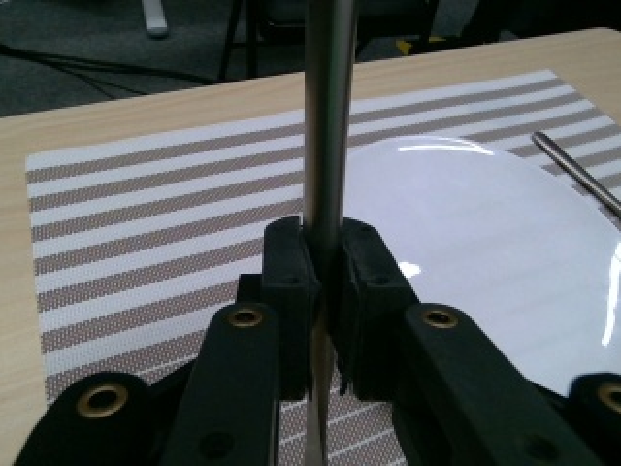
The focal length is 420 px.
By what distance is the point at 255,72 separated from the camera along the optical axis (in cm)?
92.3

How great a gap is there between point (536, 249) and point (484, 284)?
49 mm

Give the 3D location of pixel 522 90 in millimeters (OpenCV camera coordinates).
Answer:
(187, -126, 383)

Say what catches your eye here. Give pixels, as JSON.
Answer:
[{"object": "slim metal utensil", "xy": [328, 117]}]

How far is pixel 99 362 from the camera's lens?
19.4 cm

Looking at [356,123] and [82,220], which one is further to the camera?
[356,123]

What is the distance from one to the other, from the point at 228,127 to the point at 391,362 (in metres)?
0.25

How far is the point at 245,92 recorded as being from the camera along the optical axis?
0.33m

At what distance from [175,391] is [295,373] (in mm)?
23

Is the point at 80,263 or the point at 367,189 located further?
the point at 367,189

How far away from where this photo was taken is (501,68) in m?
0.40

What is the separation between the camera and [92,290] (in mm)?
214

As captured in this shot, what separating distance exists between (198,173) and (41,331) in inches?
5.06

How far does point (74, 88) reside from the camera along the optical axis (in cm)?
123.5

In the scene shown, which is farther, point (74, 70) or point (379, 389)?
point (74, 70)

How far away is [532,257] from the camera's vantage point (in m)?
0.26

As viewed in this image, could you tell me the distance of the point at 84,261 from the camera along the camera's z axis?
223 millimetres

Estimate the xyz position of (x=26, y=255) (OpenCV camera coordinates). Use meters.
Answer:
(-0.156, 0.012, 0.220)
